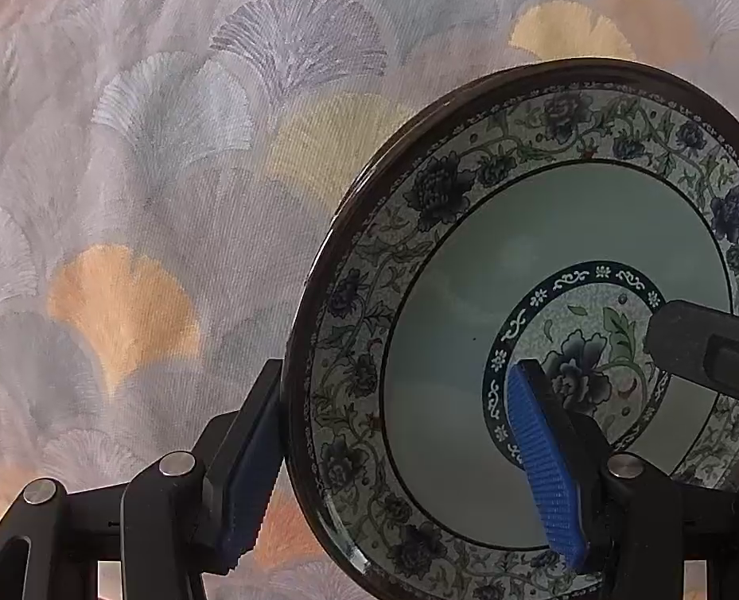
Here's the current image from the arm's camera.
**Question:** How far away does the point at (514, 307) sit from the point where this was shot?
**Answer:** Approximately 12.7 cm.

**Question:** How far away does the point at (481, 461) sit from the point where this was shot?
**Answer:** Approximately 13.3 cm.

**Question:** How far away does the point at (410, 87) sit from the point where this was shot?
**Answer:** Approximately 15.8 cm.

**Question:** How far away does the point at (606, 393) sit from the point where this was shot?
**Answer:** Approximately 13.4 cm.

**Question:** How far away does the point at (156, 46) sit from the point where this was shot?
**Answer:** Approximately 14.8 cm.

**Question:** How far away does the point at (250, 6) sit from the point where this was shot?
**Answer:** Approximately 14.9 cm.

